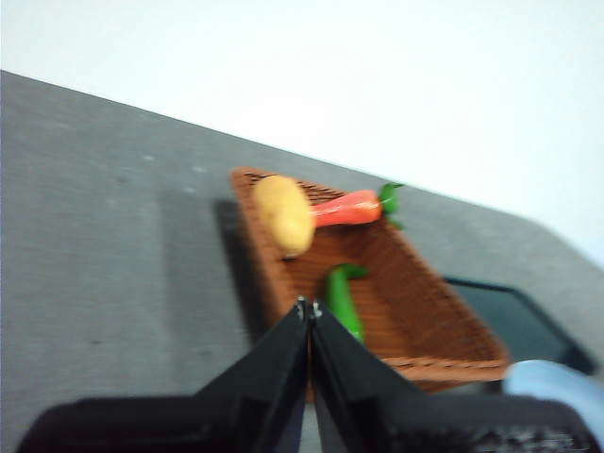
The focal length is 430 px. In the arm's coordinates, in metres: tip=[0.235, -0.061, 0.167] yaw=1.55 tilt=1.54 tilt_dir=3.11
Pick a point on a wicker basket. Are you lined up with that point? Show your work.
Wicker basket: at (422, 329)
Going straight down, the gripper lands: below the image
Offset right in the image ≈ 0.161 m
Offset up in the image ≈ 0.231 m
Image right, in the arm's axes = (cos(yaw), sin(yaw)) = (cos(1.55), sin(1.55)) = (0.021, 1.000)
Image up, in the arm's axes = (-sin(yaw), cos(yaw)) = (-1.000, 0.021)
Move = offset right * image right + offset up * image up = 0.161 * (0.021, 1.000) + 0.231 * (-1.000, 0.021) = (-0.228, 0.166) m
Target = tip + move = (0.235, -0.061) + (-0.228, 0.166) = (0.007, 0.105) m
Length of the move = sqrt((-0.228)^2 + 0.166^2) = 0.282 m
Lined up (within 0.02 m)? 0.282 >= 0.02, so no
